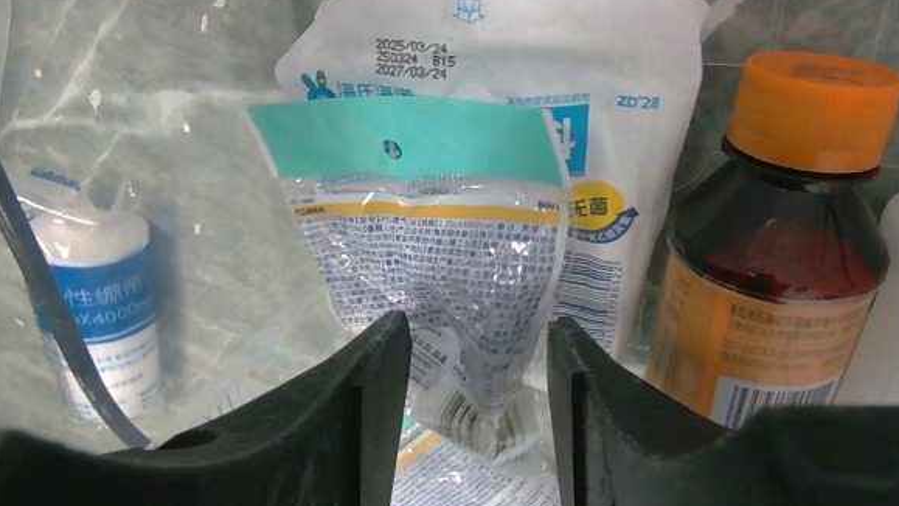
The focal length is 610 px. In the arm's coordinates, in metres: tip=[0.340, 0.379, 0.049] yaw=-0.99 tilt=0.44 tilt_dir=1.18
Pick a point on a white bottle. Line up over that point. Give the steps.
White bottle: at (95, 250)
Going straight down, the gripper lands at: (489, 319)
Gap right in the picture ≈ -0.133 m
Gap up in the picture ≈ -0.007 m, ignoring height (the point only appears above the landing spot because of the viewpoint)
Picture right, in the arm's axes = (cos(yaw), sin(yaw)) = (cos(-0.99), sin(-0.99)) = (0.549, -0.836)
Picture up, in the arm's axes = (-sin(yaw), cos(yaw)) = (0.836, 0.549)
Move = gap right · picture right + gap up · picture up = -0.133 · (0.549, -0.836) + (-0.007) · (0.836, 0.549) = (-0.079, 0.107) m
Target = tip + move = (0.340, 0.379) + (-0.079, 0.107) = (0.261, 0.486) m
Length of the move = √((-0.079)² + 0.107²) = 0.133 m
Lined up before the move (within 0.02 m)? 0.133 ≥ 0.02, so no
